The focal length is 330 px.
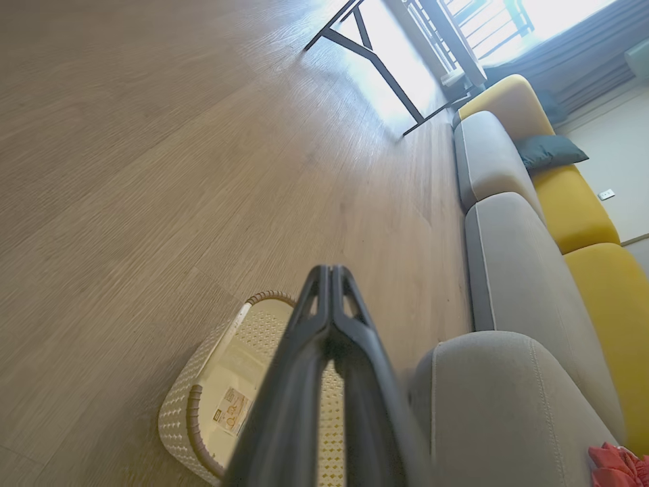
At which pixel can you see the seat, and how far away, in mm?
(505, 406), 606 mm

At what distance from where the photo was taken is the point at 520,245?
135.1cm

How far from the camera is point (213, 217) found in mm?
657

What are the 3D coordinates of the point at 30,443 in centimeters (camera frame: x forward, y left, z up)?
(36.0, 31.7, -21.6)

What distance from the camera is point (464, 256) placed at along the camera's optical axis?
1594 millimetres

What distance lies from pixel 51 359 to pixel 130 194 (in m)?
0.271

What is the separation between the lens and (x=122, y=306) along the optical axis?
481 mm

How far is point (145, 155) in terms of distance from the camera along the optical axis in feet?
1.999

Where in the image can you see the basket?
(207, 399)

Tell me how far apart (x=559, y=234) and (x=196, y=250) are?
2037mm

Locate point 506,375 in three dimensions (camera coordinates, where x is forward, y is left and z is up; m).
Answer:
(0.643, -0.361, -0.263)

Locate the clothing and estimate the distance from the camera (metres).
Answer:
(637, 469), 0.497 metres

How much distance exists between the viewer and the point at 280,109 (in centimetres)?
97.2

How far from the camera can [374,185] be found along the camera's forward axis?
1.211 meters

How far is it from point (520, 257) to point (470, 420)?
89.9 centimetres

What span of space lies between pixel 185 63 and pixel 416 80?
2.046m

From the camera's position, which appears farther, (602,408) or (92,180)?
(602,408)

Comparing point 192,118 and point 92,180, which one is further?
point 192,118

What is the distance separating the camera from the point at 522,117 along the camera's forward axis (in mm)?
2425

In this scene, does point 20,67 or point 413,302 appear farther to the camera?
point 413,302
